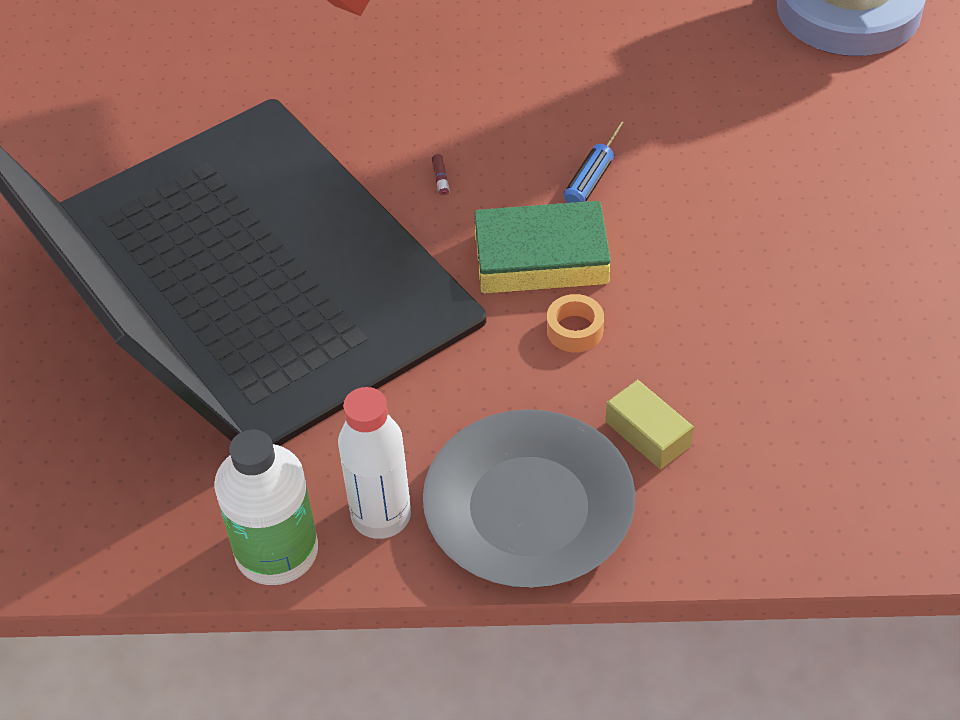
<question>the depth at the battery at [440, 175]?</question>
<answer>1.42 m.</answer>
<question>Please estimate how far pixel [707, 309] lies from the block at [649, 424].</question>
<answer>0.15 m.</answer>
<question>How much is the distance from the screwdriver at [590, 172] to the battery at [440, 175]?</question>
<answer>0.14 m.</answer>
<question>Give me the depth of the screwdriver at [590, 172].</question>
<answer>1.40 m.</answer>
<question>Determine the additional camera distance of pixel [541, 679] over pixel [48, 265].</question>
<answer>0.41 m.</answer>
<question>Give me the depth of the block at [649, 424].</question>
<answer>1.22 m.</answer>
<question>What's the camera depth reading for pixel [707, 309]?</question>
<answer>1.32 m.</answer>
